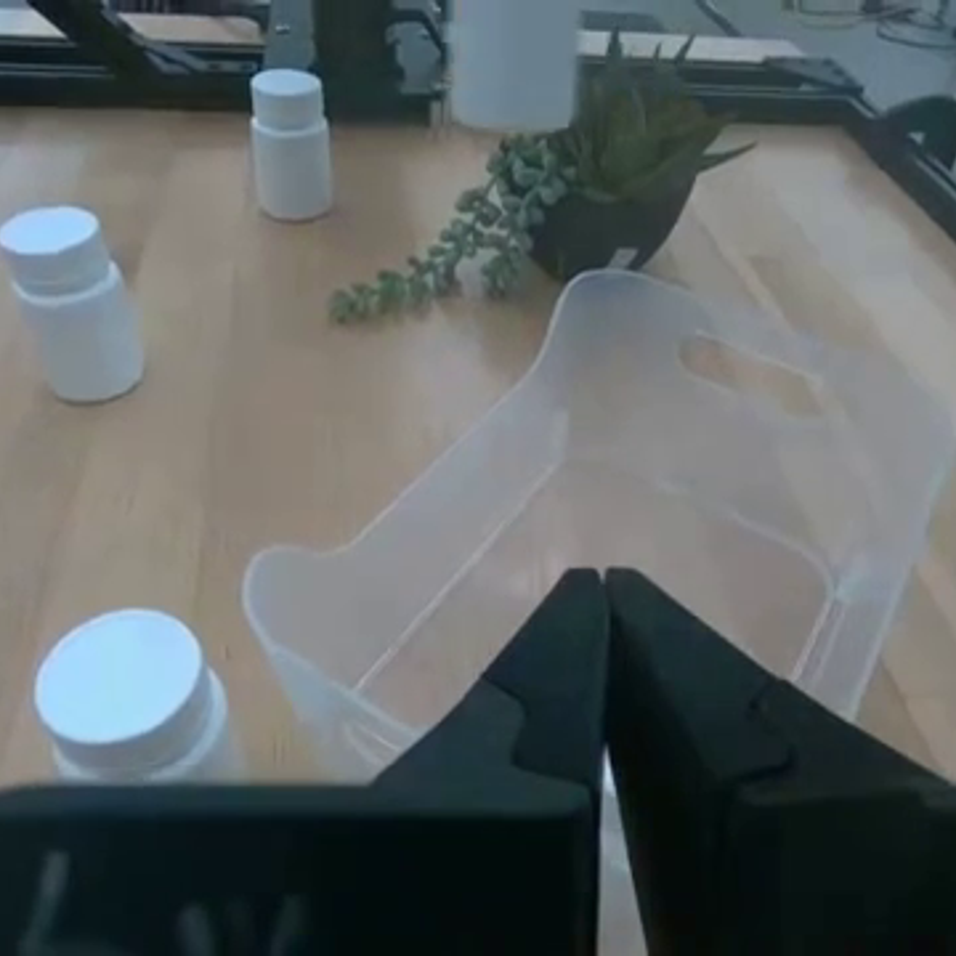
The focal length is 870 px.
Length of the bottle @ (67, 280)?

Roughly 7.8 cm at its longest.

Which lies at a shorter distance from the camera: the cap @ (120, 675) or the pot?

Closer: the cap

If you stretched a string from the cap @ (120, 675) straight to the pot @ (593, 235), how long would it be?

Roughly 30.5 cm in a straight line.

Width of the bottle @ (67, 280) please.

Around 3.8 cm across.

